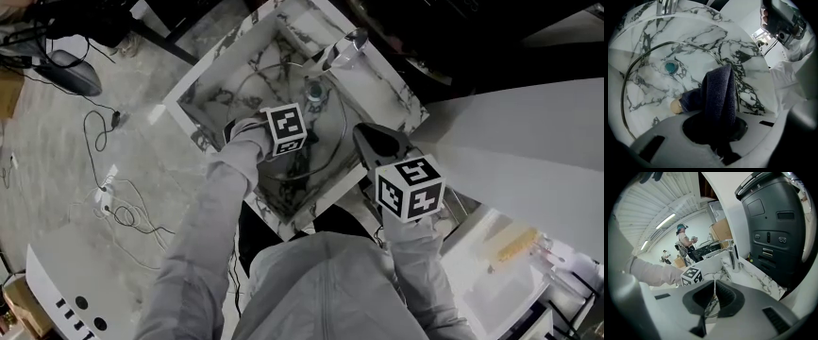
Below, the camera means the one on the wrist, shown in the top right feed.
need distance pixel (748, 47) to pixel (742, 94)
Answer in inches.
~6.6in
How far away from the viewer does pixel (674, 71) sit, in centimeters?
~13.1cm
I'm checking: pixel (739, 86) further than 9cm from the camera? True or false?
True
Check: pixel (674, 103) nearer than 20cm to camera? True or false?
True
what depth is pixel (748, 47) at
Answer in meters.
~0.107m
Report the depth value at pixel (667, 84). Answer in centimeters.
~11.2cm
